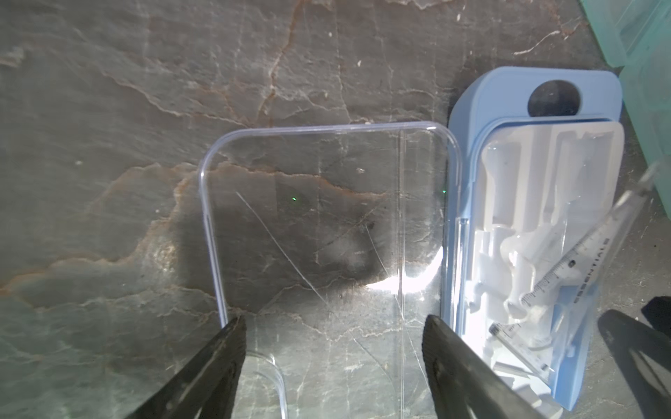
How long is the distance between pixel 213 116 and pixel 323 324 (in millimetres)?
95

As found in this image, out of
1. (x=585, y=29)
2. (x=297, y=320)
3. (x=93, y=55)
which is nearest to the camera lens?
(x=93, y=55)

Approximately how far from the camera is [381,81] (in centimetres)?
9.9

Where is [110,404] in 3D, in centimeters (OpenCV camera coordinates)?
(-8.5, 7.3, 8.9)

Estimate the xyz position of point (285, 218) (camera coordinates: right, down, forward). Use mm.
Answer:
(-20, 6, 96)

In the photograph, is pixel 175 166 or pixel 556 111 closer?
pixel 175 166

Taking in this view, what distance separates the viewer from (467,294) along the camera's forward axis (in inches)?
4.57

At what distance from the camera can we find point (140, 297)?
86 millimetres

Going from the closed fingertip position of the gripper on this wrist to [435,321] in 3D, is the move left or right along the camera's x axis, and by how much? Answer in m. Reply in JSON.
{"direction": "right", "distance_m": 0.038}

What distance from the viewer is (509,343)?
0.131 meters

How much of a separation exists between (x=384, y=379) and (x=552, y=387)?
0.112 metres

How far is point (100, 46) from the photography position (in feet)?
0.232

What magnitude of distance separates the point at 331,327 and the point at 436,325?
49 millimetres

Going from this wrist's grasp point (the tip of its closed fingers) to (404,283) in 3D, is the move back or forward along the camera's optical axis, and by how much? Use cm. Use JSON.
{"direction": "forward", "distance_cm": 2.5}

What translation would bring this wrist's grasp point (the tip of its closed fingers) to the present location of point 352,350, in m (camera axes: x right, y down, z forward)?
(0.009, 0.020, 0.023)

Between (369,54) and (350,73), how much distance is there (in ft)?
0.036

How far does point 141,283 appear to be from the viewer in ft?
0.279

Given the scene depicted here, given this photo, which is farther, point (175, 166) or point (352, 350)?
point (352, 350)

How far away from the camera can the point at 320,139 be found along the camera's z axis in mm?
95

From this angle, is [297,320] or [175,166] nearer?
[175,166]

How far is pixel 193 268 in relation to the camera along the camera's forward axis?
0.293 feet

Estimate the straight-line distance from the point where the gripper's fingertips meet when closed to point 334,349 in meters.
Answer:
0.026

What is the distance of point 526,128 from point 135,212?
0.156 m

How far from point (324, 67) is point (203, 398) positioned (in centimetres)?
11.0

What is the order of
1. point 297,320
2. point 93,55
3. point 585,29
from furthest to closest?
point 585,29 → point 297,320 → point 93,55

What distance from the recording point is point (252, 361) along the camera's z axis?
103mm

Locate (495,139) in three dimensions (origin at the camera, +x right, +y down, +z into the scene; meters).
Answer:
(0.068, -0.025, 0.099)
